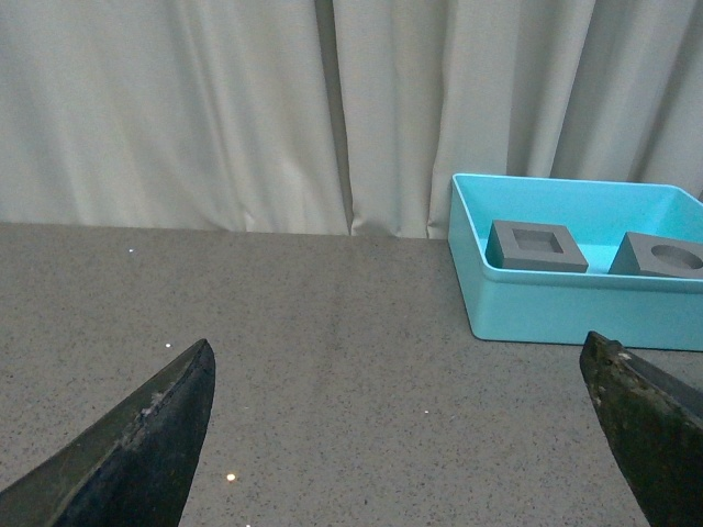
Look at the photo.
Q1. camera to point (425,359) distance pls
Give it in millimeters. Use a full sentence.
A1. Relative to the camera, point (425,359) sits at a depth of 469 mm.

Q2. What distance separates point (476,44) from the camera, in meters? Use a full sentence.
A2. Point (476,44) sits 0.510 m from the camera.

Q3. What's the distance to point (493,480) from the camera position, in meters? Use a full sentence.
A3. From where the picture was taken, point (493,480) is about 0.357 m away.

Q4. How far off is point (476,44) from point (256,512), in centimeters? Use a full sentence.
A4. The direct distance between point (256,512) and point (476,44) works out to 53.0 cm.

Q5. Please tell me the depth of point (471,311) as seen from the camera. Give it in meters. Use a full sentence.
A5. Relative to the camera, point (471,311) sits at a depth of 0.502 m.

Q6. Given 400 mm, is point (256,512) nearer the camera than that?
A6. yes

